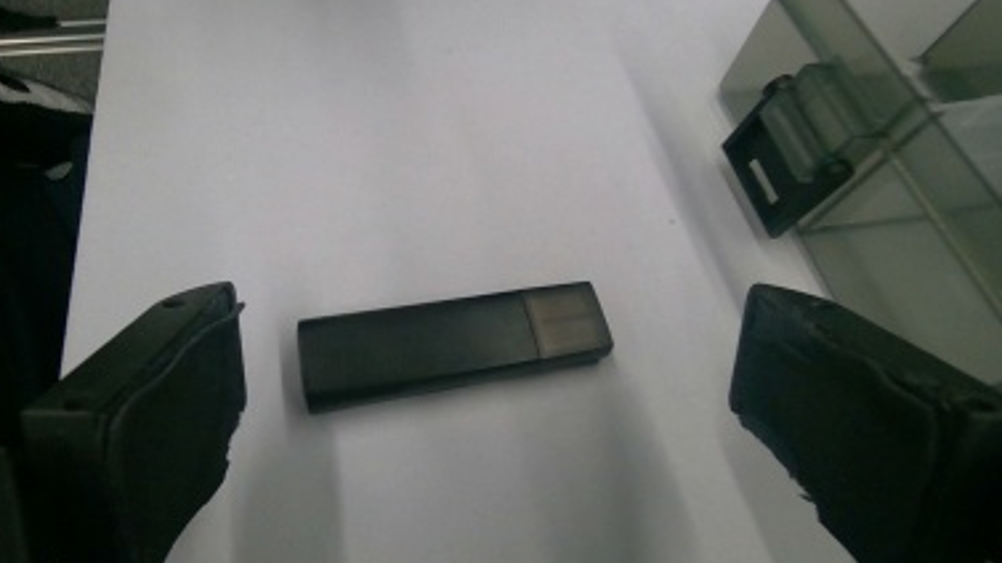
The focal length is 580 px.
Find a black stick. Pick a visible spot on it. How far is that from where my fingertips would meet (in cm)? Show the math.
Where the fingertips would meet: pixel (483, 304), depth ≈ 11.2 cm
Black stick: pixel (455, 341), depth ≈ 11.3 cm
Forward = object depth - fingertip depth = 11.3 - 11.2 = 0.1 cm
Right of the fingertips ≈ -0.5 cm
Down from the fingertips ≈ 0.7 cm
Straight-line distance = √(forward² + right² + down²) = √(0.1² + (-0.5)² + 0.7²) = 0.9 cm
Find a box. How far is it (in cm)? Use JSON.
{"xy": [897, 152], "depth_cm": 10.6}
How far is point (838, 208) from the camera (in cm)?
12.0
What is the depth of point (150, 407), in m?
0.063
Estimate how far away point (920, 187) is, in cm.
10.3
